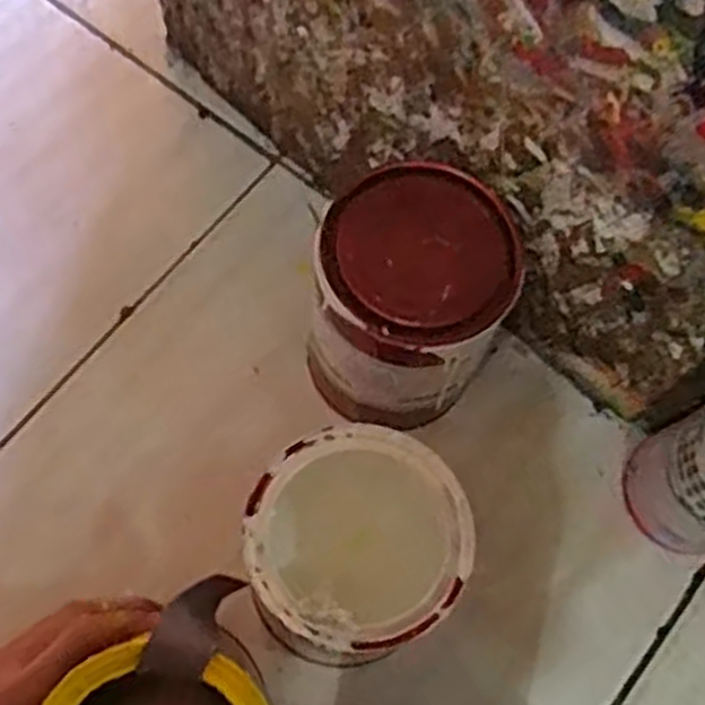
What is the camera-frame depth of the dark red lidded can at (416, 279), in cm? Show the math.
Edge pixels: (414, 161), (414, 429)
Real size parallel to the image plane: about 16.2 cm
Apparent size = 429 - 161 = 268 px
Focal length: about 880 px
Depth = focal length * real size / apparent size = 880 * 16.2 / 268 = 53.2 cm
